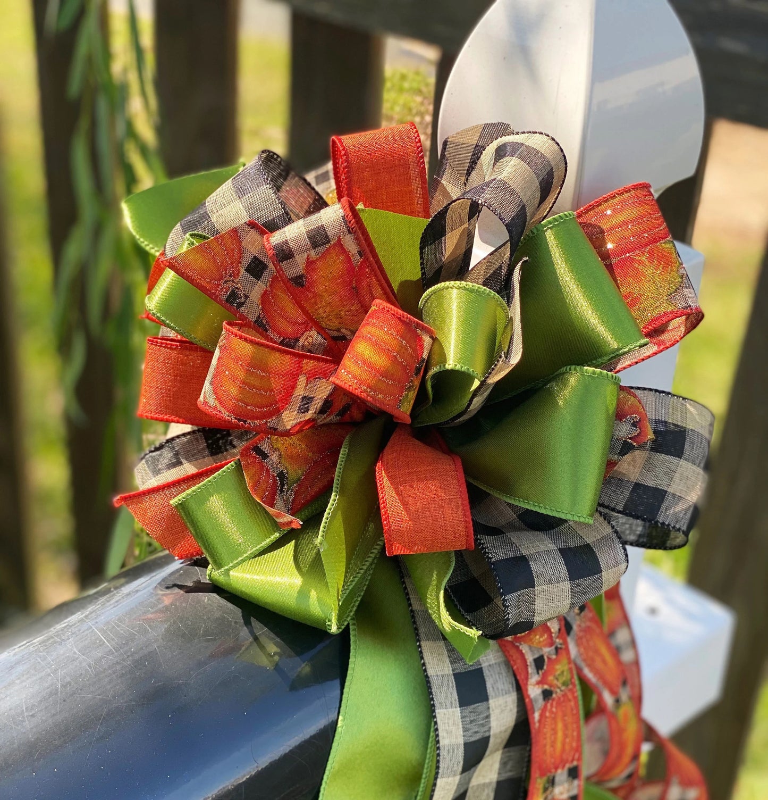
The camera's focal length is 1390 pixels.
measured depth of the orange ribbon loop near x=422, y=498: 561 mm
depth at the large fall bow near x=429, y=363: 573 mm
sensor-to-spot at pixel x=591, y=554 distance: 591 mm
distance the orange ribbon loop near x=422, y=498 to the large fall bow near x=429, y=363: 56 mm
